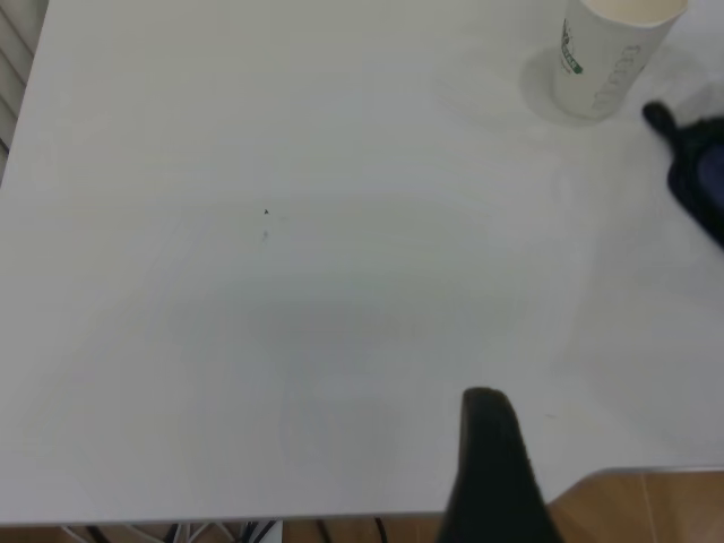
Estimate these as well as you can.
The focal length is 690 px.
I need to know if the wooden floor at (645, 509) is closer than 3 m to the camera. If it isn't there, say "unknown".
Yes
